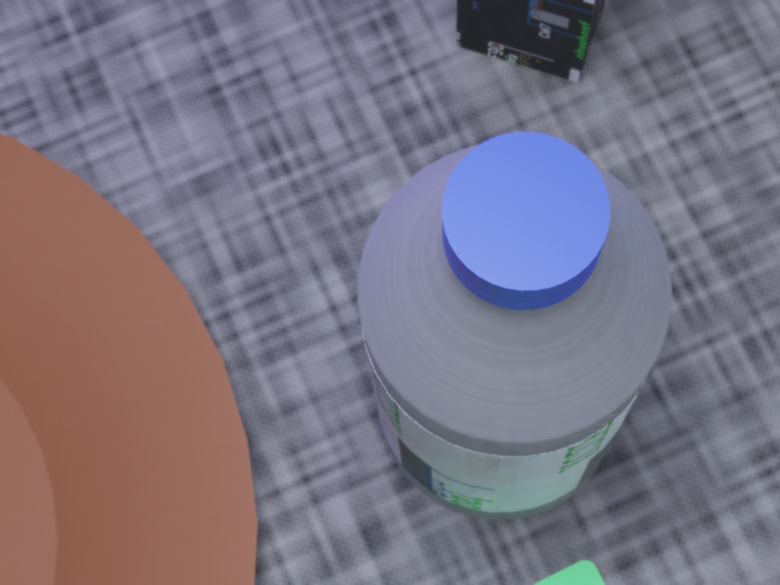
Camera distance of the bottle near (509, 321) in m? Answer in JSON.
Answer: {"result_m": 0.296}
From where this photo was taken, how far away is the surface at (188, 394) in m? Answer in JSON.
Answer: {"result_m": 0.424}
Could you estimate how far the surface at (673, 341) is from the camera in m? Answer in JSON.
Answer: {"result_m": 0.438}
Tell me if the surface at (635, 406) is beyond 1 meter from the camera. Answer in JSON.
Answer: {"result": false}
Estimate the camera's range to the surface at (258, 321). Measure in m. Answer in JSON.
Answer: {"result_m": 0.443}
